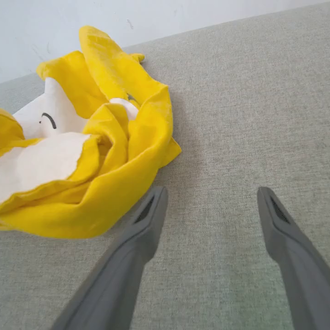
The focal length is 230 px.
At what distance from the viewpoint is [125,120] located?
0.17 m

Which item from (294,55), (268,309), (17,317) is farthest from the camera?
(294,55)

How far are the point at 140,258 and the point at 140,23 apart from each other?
55.6 centimetres

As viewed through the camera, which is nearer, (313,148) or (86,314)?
(86,314)

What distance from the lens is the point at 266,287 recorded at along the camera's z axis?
0.355 feet

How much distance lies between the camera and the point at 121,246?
3.03 inches

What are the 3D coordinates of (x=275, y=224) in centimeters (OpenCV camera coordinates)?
(4.1, 2.2, 7.9)

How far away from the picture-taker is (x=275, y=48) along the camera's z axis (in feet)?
0.73

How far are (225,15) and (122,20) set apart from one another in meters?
0.23

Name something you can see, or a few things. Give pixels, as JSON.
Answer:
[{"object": "garment", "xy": [123, 91]}]

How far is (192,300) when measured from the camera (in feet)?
0.40

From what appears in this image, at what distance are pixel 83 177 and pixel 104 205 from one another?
1.8 cm

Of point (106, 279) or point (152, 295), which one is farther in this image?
point (152, 295)

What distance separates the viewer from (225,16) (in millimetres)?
461

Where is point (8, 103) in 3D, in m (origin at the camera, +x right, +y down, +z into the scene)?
(-0.223, -0.089, 0.372)

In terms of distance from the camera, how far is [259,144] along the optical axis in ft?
0.50

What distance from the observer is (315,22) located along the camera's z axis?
9.41 inches

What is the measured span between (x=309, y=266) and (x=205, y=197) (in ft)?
0.28
